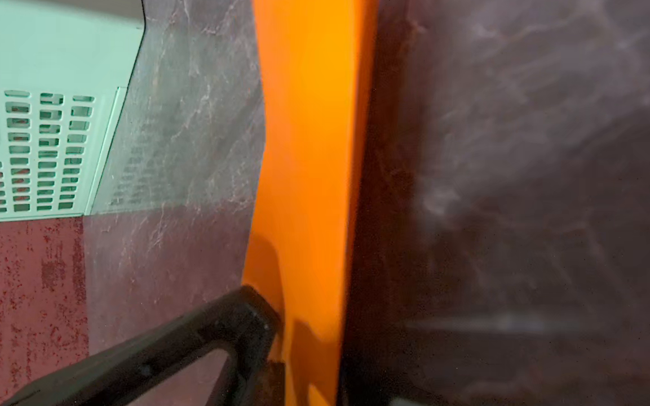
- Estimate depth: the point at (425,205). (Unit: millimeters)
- 80 millimeters
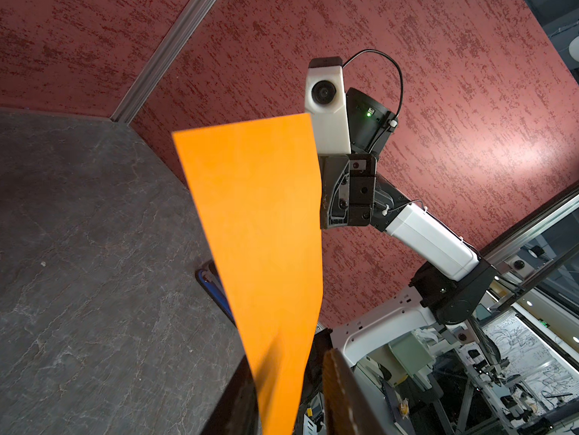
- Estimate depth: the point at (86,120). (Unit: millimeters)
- 621 millimeters
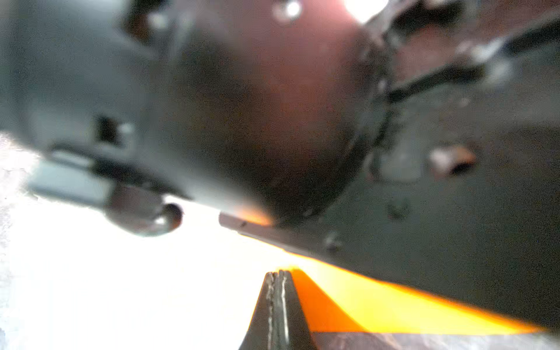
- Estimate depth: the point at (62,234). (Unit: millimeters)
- 124 millimeters
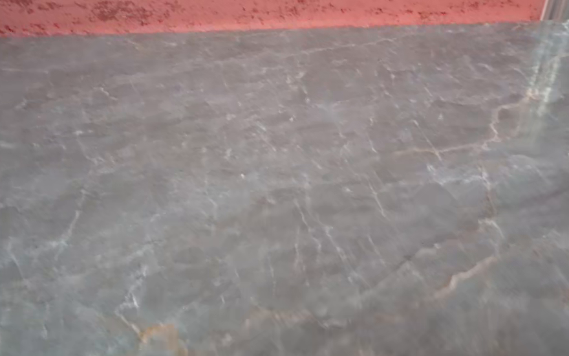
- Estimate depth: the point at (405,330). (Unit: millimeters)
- 204 millimeters
